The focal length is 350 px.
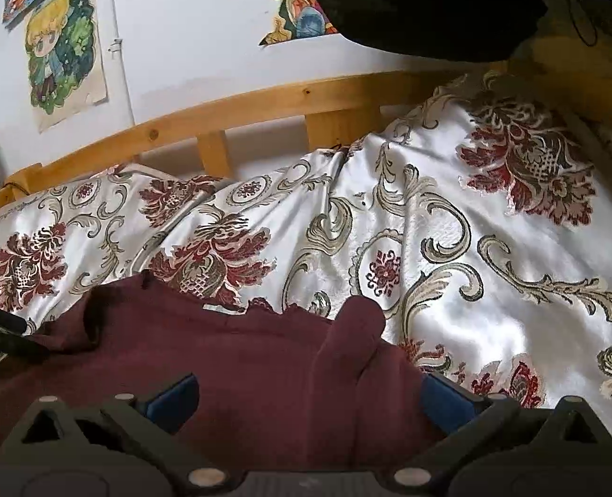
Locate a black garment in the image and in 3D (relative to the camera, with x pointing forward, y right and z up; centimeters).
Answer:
(425, 6), at (24.7, 10.3, 22.1)

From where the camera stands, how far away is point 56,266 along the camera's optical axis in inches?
17.83

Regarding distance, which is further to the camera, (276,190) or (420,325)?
(276,190)

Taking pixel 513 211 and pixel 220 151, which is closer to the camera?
pixel 513 211

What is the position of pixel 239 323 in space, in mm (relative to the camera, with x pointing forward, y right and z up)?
(281, -55, -61)

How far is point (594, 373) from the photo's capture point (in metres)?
0.126

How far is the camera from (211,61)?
0.583 metres

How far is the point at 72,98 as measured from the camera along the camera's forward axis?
634mm

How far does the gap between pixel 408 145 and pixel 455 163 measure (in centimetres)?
8.0

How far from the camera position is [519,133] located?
0.299m

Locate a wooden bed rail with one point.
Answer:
(222,120)

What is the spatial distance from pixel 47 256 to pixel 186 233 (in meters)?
0.278

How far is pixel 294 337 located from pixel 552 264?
206 mm

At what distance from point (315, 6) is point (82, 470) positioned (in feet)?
2.206

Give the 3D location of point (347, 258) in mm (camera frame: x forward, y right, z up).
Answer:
(319, 38, -9)

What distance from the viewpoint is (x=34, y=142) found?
27.09 inches

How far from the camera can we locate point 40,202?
52.8 centimetres

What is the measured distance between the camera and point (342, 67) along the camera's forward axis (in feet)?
1.821

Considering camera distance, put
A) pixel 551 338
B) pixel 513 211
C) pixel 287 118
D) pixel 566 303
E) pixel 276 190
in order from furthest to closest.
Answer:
pixel 287 118 > pixel 276 190 > pixel 513 211 > pixel 566 303 > pixel 551 338
